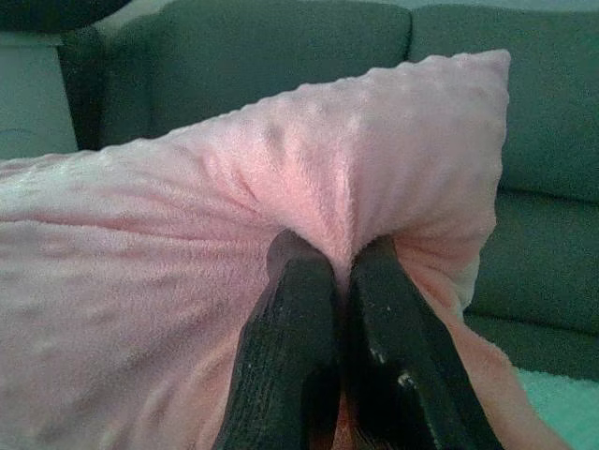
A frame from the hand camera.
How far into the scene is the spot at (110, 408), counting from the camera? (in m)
0.094 m
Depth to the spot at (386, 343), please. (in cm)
6.1 cm
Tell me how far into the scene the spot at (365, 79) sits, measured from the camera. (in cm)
14.0 cm
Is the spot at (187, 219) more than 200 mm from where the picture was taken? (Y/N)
N
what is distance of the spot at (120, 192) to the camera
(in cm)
12.6 cm
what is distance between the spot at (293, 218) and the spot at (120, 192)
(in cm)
6.8 cm
